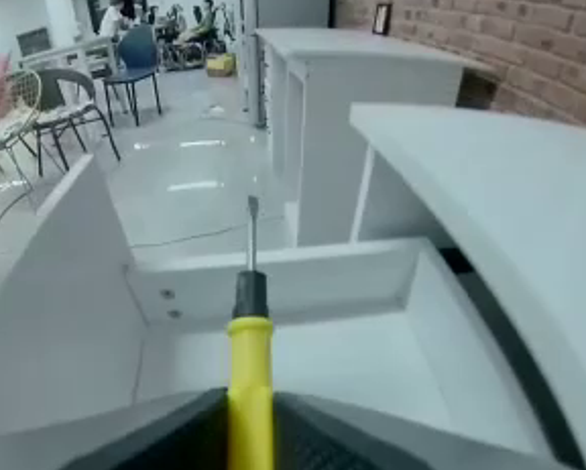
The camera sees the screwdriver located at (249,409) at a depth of 0.099 metres.
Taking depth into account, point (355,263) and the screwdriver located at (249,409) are 0.209 metres apart.
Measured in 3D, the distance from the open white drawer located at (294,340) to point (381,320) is 0.096 metres.
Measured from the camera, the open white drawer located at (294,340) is 0.297 metres away.
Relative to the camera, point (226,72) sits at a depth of 3.943 metres.
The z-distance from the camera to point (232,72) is 3.987 metres.
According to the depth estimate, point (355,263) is 0.291 metres from the camera.
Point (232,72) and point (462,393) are 4.573 metres apart.
